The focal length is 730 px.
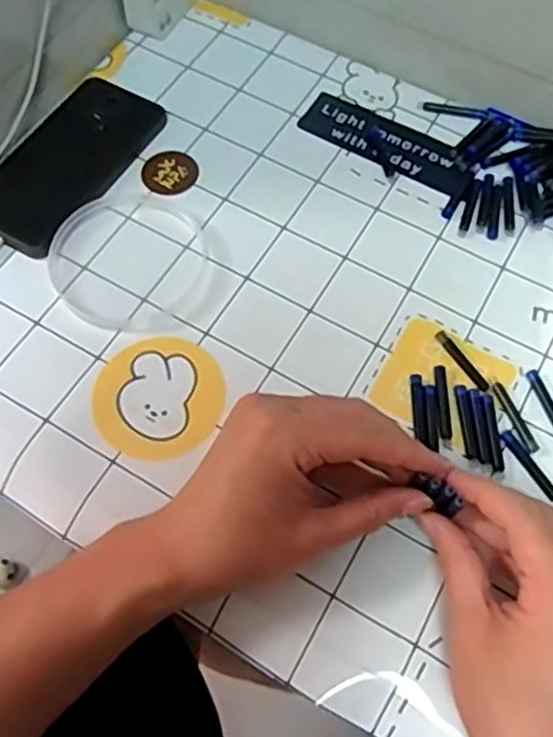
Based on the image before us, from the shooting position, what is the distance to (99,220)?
1.641 ft

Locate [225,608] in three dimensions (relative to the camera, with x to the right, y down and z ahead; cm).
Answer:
(-2.7, 12.8, 40.2)

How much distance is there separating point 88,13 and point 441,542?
456mm

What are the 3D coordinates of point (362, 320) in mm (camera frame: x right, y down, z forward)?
(56, -32, 475)

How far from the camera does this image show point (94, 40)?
22.25 inches

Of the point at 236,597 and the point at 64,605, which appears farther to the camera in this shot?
the point at 236,597

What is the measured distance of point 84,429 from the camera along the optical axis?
0.436 metres

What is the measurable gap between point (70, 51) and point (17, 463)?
318 millimetres

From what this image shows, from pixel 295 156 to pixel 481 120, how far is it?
14.7 cm

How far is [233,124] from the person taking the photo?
1.805 ft

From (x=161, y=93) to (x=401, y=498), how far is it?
368mm

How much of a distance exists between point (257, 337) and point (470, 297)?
0.145 m

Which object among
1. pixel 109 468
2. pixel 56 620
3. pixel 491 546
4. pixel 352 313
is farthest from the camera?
pixel 352 313

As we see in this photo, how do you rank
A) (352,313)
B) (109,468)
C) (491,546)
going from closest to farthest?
(491,546)
(109,468)
(352,313)

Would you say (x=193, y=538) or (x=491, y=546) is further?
(x=491, y=546)

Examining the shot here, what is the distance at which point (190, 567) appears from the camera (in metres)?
0.351

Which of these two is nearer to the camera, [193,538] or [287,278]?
[193,538]

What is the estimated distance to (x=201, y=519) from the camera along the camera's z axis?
1.154 feet

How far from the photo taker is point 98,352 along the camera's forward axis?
0.459 metres

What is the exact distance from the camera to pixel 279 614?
40.1cm

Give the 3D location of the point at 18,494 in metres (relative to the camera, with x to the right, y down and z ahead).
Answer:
(-0.148, 0.072, 0.429)

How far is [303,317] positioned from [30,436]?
18.1 cm

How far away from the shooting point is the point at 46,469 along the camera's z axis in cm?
42.9
